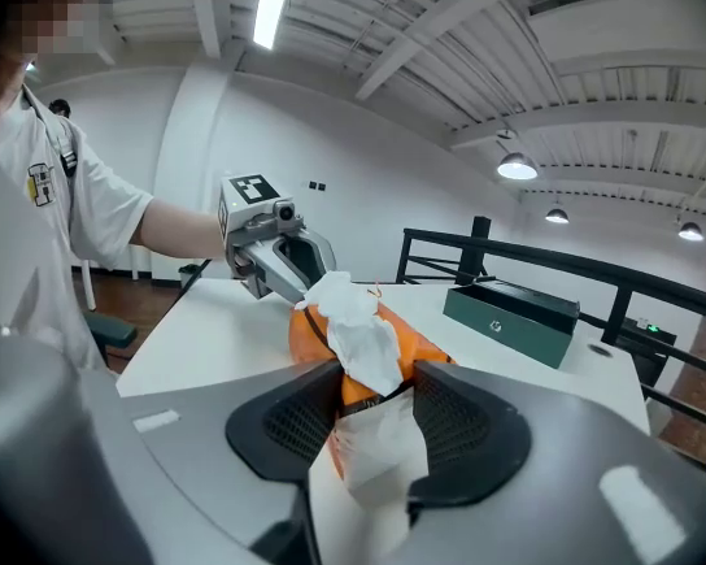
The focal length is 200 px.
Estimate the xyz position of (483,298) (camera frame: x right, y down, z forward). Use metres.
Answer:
(0.309, 0.042, 0.407)

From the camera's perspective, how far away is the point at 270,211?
230mm

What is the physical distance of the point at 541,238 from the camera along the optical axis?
3813 mm

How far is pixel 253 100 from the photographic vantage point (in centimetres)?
169.3

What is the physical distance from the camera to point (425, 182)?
2.837 metres

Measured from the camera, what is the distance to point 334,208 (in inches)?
99.30

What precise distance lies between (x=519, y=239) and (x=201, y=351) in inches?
262.01

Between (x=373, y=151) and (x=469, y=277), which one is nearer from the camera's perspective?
(x=469, y=277)

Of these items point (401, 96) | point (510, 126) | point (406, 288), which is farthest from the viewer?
point (401, 96)

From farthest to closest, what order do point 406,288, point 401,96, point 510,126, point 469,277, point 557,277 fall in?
point 557,277 → point 401,96 → point 510,126 → point 469,277 → point 406,288

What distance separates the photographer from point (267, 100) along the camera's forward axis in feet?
5.738

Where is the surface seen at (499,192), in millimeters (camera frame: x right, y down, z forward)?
(3385, -2072, 3561)

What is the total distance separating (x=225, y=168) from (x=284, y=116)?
95.7cm

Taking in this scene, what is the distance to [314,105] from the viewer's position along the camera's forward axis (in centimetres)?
194.9

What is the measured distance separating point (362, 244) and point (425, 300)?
96.11 inches

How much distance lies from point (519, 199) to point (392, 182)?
13.804 ft

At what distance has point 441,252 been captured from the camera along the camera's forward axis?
3.269 meters

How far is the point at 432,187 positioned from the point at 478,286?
316.3cm

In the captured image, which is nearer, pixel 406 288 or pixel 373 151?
pixel 406 288

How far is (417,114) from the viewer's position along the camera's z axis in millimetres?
2370

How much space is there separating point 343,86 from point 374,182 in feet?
4.720

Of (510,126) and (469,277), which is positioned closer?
(469,277)

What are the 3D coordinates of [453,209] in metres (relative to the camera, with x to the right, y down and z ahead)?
(1.866, -1.352, 3.213)
